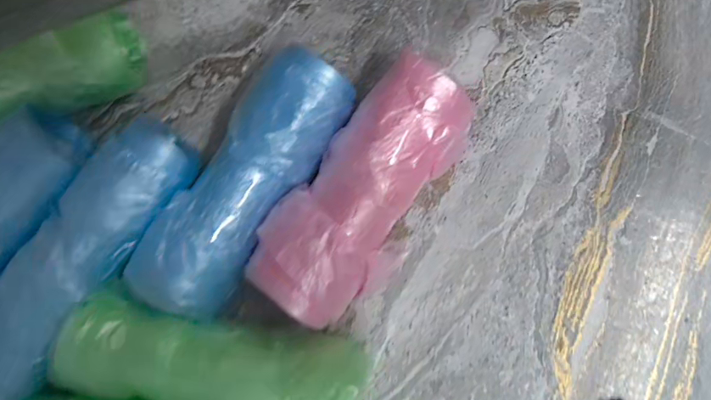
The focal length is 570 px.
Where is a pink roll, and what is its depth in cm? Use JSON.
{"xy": [320, 261], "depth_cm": 20.2}
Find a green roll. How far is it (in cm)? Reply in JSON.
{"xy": [229, 375], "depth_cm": 19.7}
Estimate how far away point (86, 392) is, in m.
0.20
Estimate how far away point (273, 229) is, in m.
0.21
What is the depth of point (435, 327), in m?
0.23
